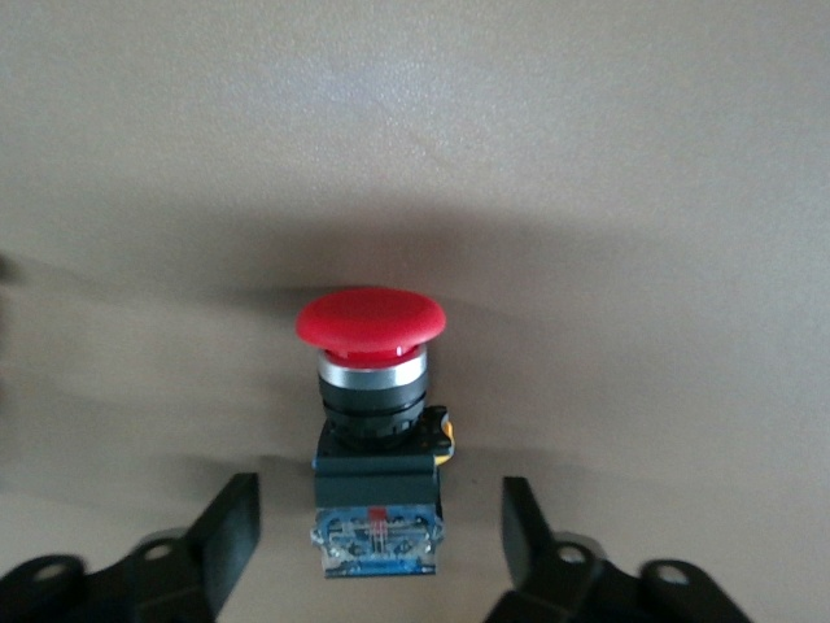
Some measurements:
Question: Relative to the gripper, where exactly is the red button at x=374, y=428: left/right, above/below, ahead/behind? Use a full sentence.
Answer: Relative to the jaws and in their own frame, the red button at x=374, y=428 is 0.0 inches left, 1.4 inches up and 1.3 inches back.

